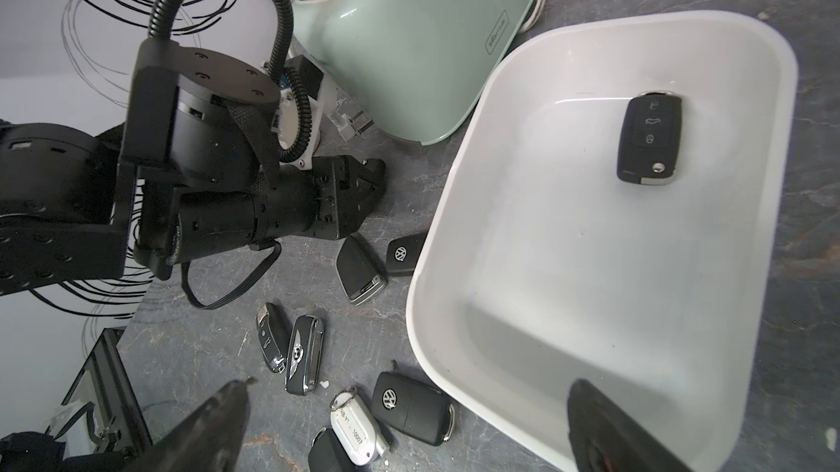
the storage box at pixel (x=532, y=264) left or right of hand - Right.
the storage box forward separation from the fingertips along the gripper's pointing direction - 0.14 m.
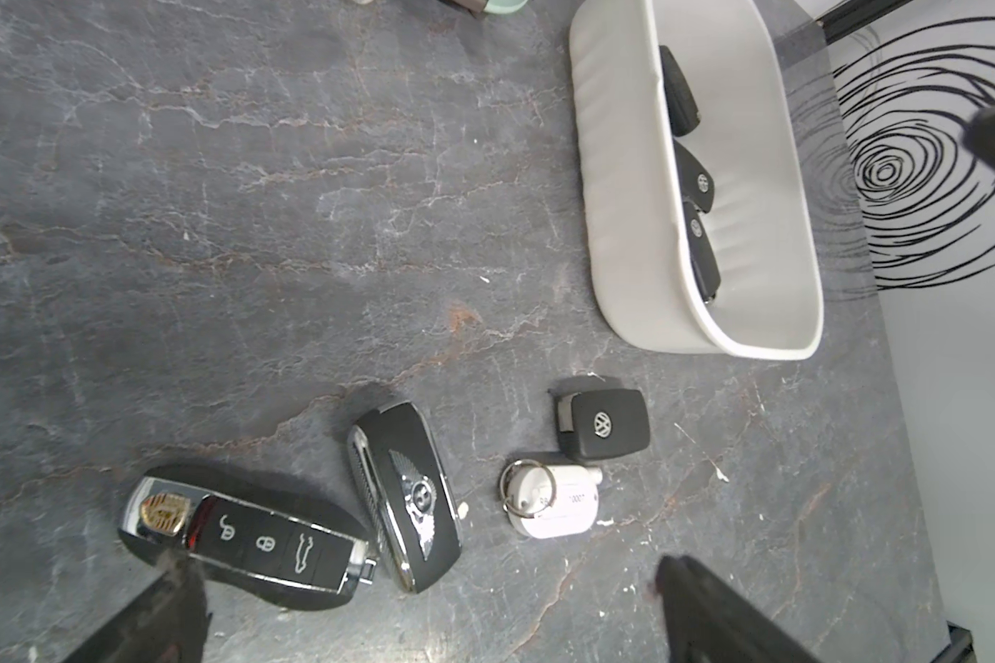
the white tag left or right of hand - Right.
the white tag forward separation from the fingertips along the gripper's pointing direction - 0.10 m.
